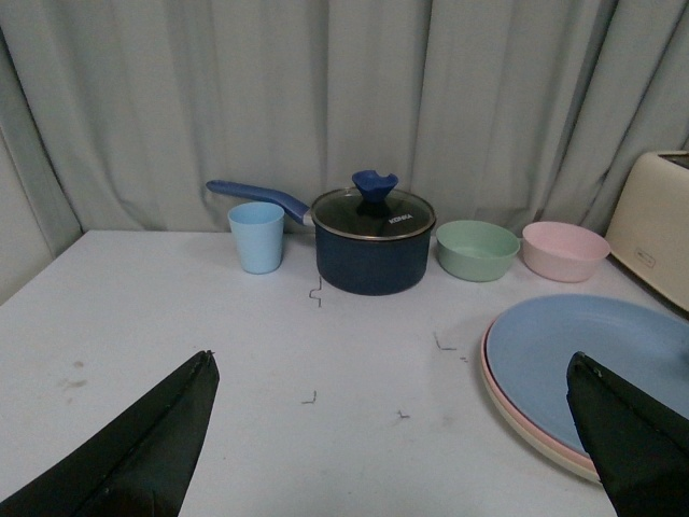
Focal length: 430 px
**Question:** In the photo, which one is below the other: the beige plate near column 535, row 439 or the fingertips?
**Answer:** In the photo, the beige plate near column 535, row 439 is below the fingertips.

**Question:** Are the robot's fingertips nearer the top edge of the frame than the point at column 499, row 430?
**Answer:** Yes.

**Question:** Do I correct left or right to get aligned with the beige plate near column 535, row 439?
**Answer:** Confirmed: right.

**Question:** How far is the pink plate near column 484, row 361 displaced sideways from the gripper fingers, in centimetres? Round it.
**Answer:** Maybe 13 centimetres right.

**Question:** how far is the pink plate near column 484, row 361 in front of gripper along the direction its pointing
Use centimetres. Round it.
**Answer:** About 24 centimetres, forward only.

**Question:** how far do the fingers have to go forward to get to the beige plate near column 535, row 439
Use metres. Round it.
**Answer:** Around 0.15 metres to go.

